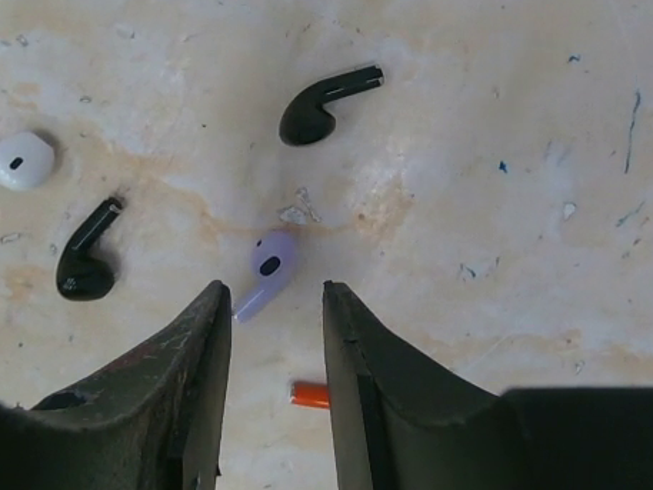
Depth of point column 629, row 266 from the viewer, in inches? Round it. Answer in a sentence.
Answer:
Along the camera's viewing axis, point column 629, row 266 is 7 inches out.
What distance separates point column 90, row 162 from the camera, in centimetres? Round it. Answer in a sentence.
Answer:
Point column 90, row 162 is at a depth of 16 centimetres.
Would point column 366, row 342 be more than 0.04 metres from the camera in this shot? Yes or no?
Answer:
Yes.
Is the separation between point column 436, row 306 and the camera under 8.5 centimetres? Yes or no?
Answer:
No.
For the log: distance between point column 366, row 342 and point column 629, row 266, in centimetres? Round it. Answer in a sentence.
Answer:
distance from point column 366, row 342 to point column 629, row 266 is roughly 12 centimetres
